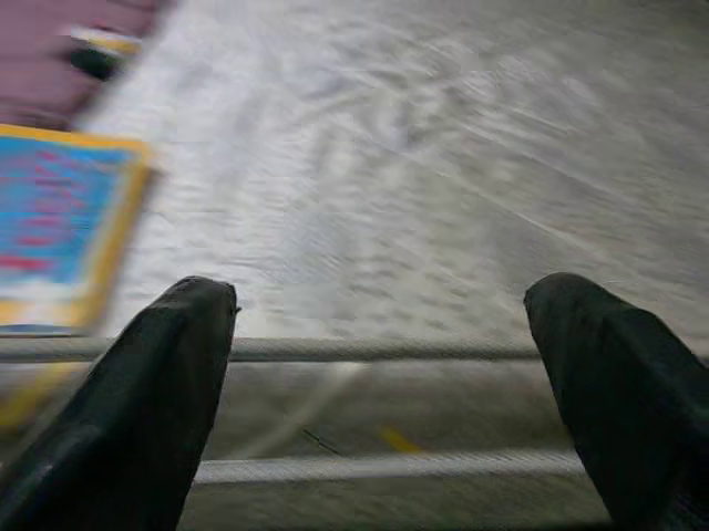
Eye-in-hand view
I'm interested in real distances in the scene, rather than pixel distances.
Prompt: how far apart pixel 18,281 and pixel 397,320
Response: 21.1 cm.

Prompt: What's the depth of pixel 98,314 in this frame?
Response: 23.9 cm.

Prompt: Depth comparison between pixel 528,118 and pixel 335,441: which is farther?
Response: Pixel 528,118.

